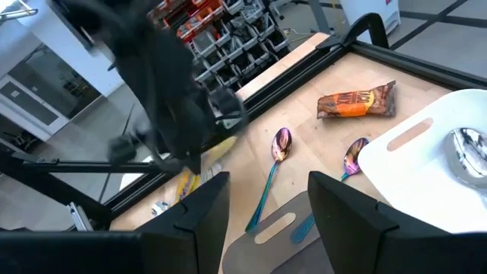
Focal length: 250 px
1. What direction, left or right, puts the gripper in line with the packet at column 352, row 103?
Right
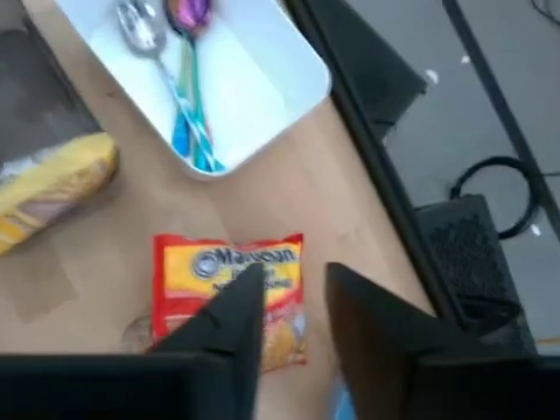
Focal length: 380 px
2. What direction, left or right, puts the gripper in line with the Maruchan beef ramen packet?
Left
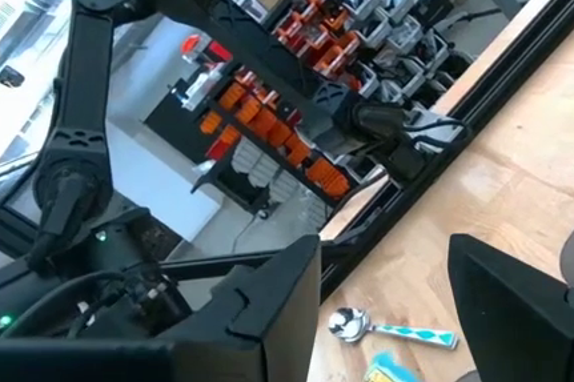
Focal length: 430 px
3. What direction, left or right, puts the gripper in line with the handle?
Right
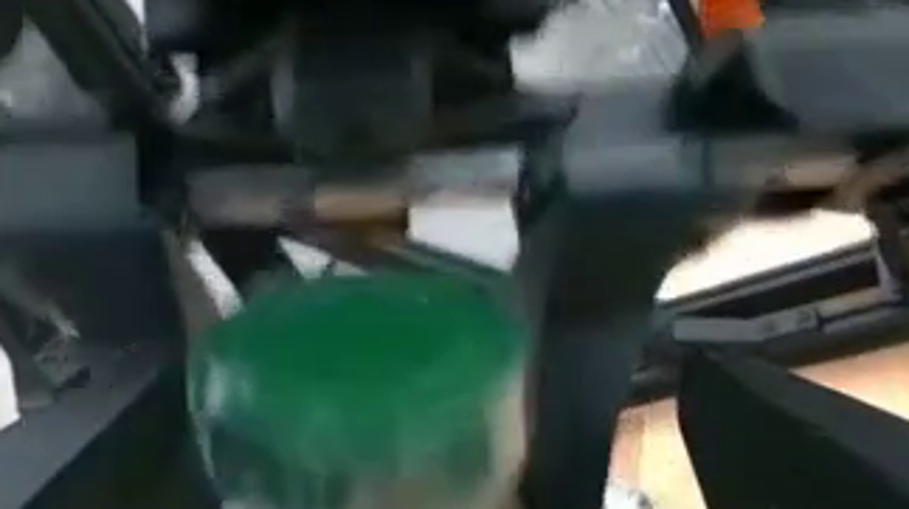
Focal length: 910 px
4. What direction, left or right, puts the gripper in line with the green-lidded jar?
Left
